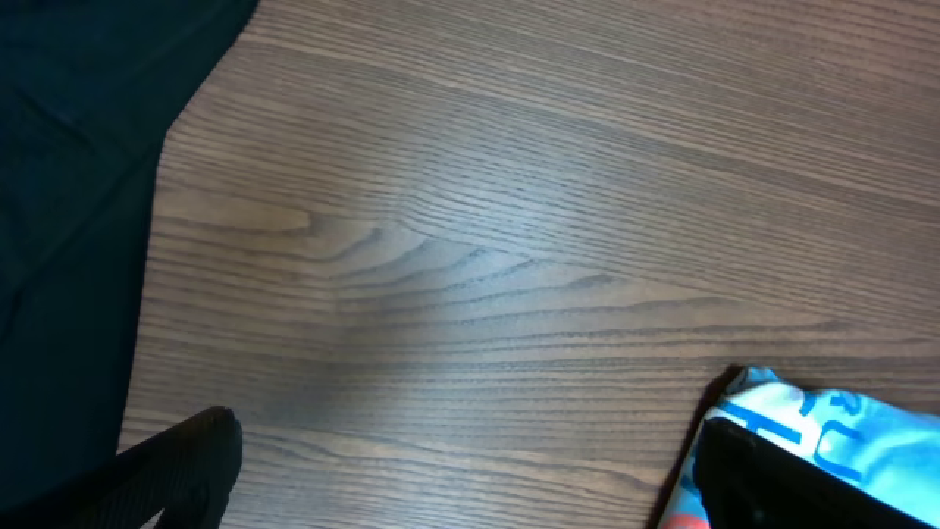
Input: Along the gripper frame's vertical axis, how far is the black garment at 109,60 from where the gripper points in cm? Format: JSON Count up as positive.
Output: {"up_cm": 6.0}
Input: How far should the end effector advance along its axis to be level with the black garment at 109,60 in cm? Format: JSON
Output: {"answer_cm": 19.0}
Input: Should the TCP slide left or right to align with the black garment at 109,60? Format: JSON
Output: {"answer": "left"}
